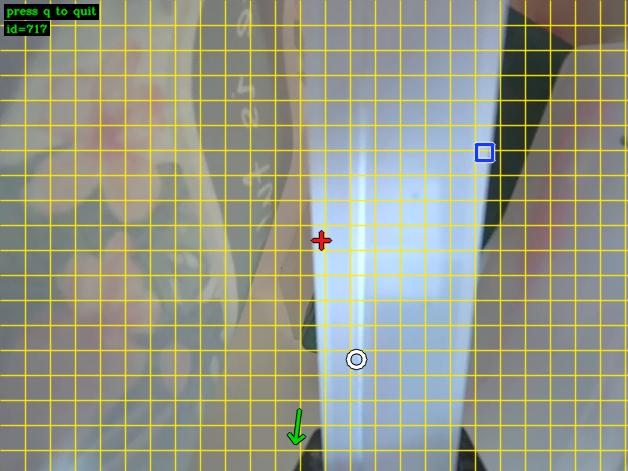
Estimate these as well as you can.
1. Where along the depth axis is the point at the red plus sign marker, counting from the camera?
around 0.067 meters
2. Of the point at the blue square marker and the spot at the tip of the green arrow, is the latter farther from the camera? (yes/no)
yes
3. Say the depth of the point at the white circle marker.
around 0.072 meters
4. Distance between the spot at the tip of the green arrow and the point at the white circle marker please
around 0.227 meters
